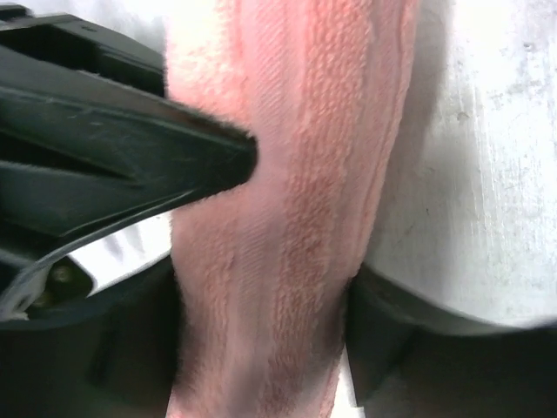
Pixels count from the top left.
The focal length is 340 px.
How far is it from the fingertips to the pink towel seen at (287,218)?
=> approximately 5.6 centimetres
